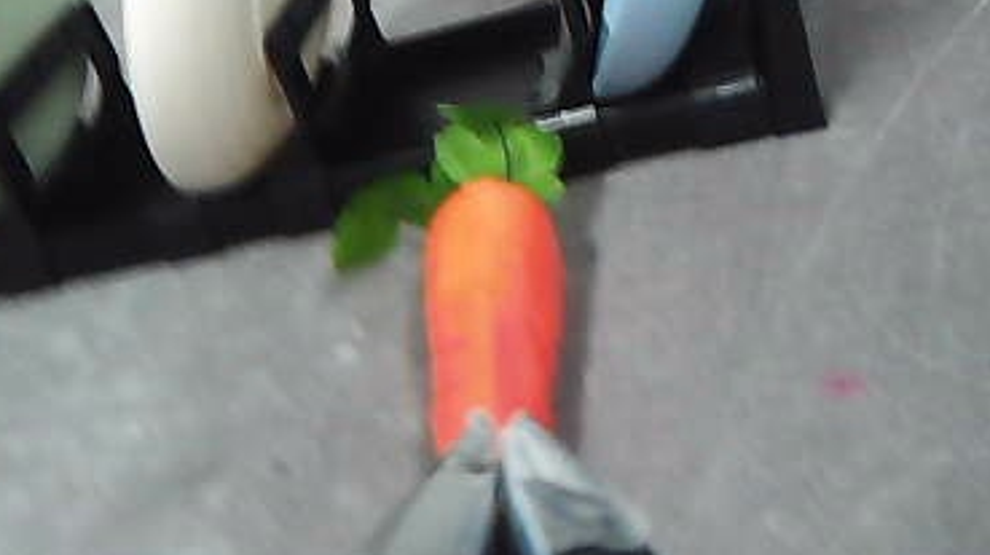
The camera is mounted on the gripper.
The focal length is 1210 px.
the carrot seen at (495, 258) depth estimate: 33.5cm
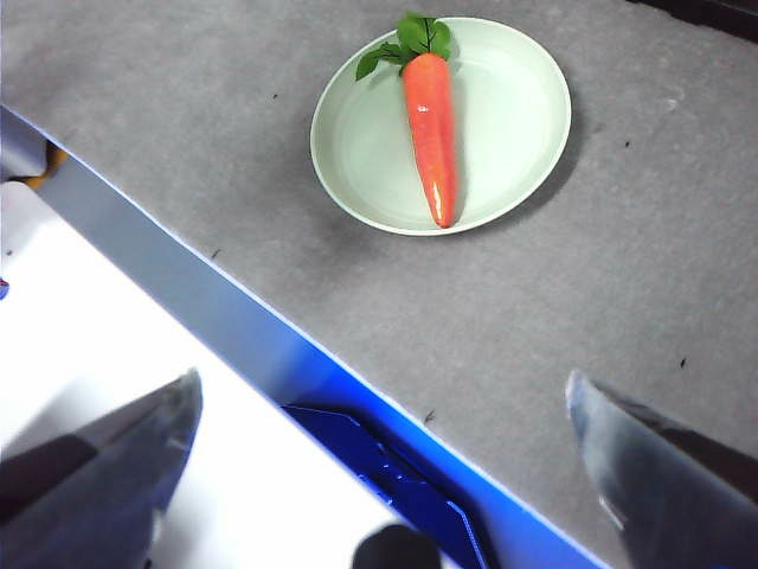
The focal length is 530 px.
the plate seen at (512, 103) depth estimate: 42.2cm
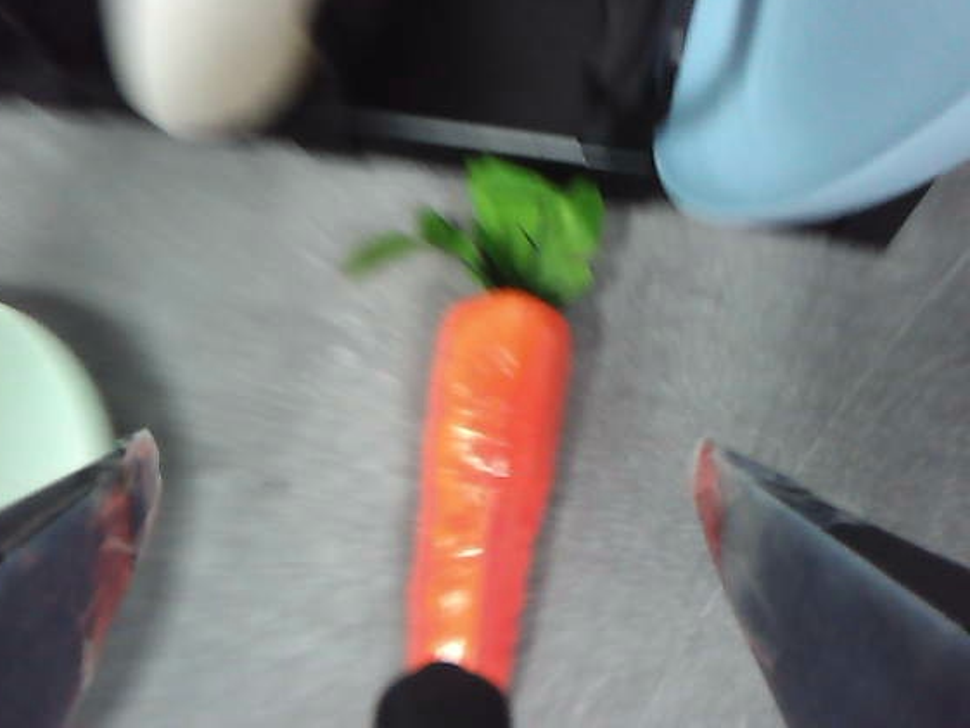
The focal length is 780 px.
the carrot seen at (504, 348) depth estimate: 21.8cm
